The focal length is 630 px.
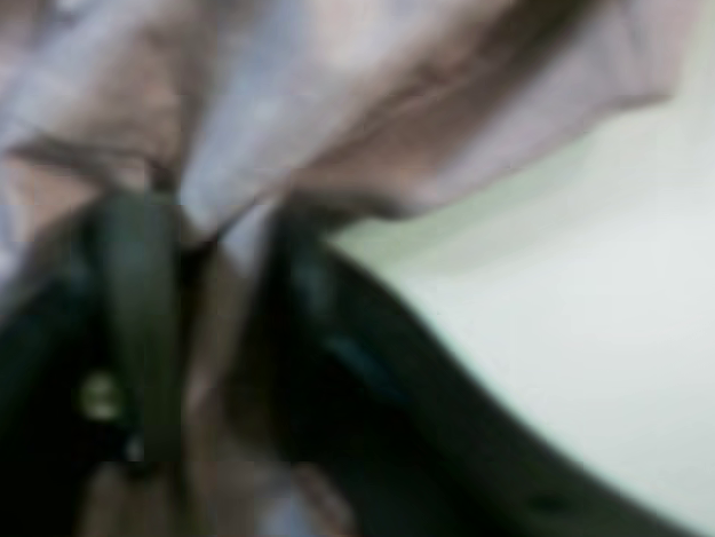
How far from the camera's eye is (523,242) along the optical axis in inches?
4.84

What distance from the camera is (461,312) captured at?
4.75 inches

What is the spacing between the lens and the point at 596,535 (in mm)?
58

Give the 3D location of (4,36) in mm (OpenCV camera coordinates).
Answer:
(-69, -46, 114)

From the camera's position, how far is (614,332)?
0.402ft

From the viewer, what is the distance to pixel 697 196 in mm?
126

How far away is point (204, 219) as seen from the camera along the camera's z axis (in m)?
0.104

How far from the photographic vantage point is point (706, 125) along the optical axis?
12.7cm

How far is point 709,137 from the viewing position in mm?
127

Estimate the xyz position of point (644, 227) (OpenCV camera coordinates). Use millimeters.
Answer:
(49, -7, 125)

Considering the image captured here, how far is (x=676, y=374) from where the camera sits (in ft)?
0.403
